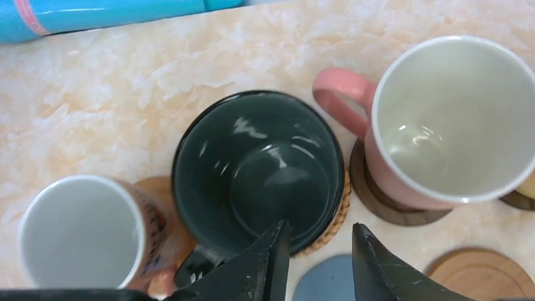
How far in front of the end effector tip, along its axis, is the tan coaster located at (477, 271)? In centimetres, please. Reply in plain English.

Around 3.3 cm to go.

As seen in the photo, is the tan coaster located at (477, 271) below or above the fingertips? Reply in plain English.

In the photo, the tan coaster located at (477, 271) is below the fingertips.

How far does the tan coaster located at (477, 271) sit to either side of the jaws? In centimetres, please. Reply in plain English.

Roughly 11.6 cm to the right for the tan coaster located at (477, 271).

